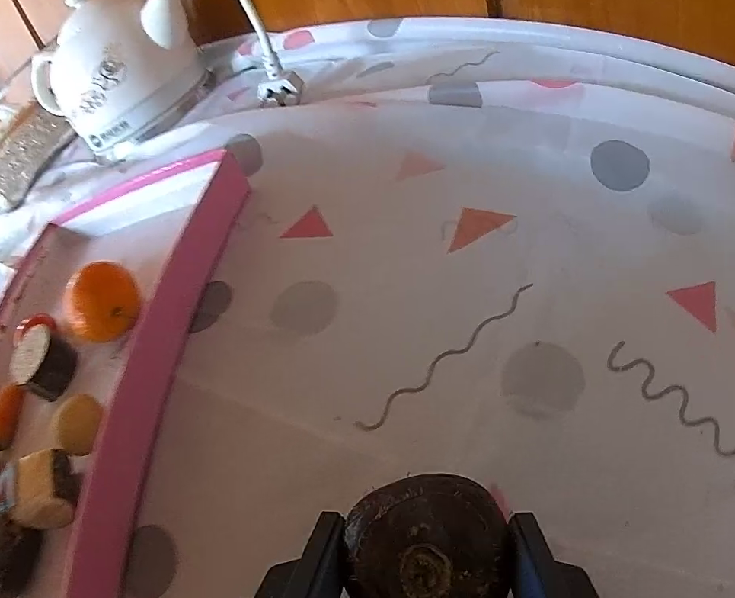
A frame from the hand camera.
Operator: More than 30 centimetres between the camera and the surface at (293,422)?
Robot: nope
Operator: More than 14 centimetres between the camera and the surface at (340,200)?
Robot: yep
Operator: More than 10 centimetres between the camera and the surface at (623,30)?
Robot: yep
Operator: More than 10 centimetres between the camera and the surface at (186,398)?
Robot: yep
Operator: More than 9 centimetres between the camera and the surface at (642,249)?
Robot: yep
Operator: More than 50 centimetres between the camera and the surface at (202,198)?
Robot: nope
